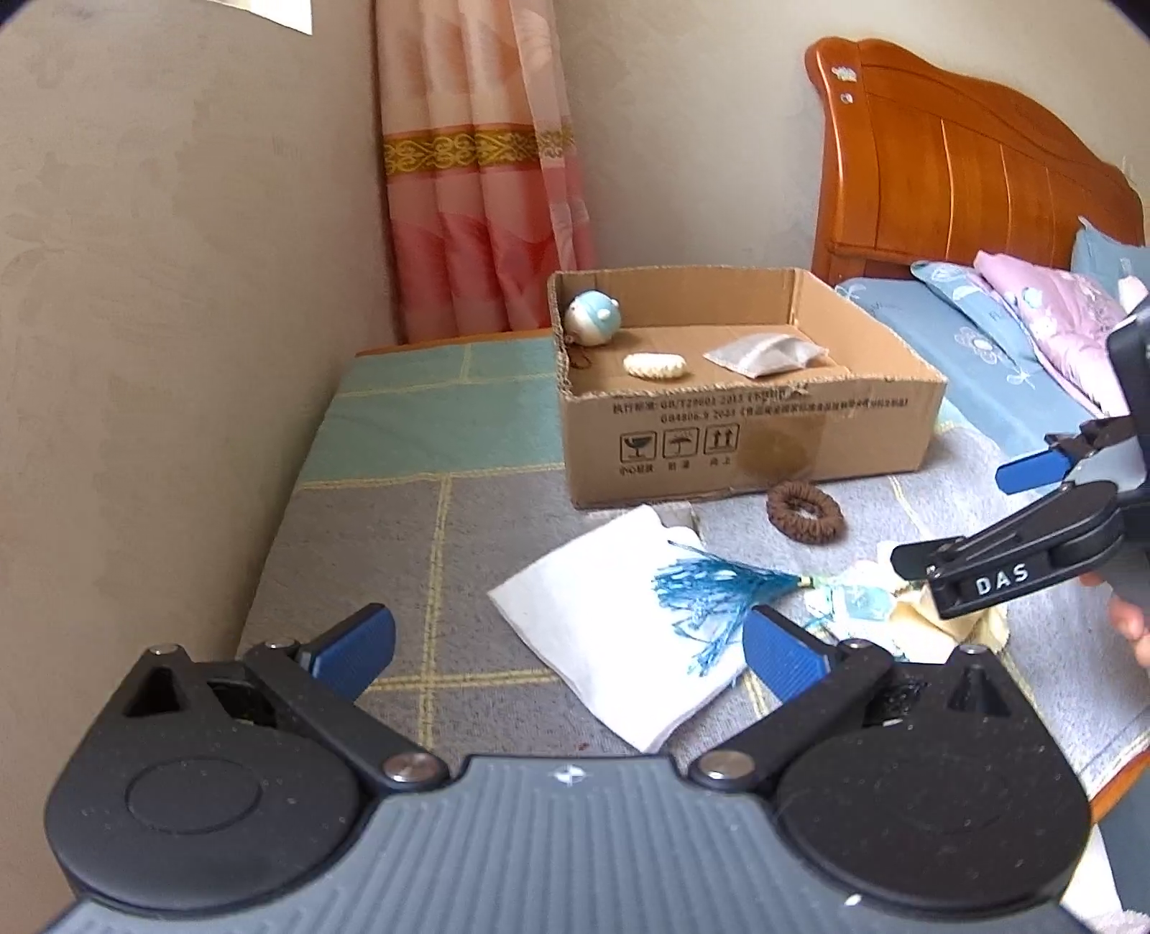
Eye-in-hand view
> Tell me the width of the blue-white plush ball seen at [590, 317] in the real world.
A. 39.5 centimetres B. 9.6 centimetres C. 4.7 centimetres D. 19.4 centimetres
C
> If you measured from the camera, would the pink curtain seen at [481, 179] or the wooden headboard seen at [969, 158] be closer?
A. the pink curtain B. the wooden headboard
A
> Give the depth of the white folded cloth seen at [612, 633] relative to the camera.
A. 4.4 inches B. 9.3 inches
B
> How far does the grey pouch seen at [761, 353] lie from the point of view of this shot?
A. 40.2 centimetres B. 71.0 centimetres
A
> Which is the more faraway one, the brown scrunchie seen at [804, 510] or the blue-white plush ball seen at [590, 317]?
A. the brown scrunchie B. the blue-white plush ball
B
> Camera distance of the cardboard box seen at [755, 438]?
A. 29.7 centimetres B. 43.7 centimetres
A
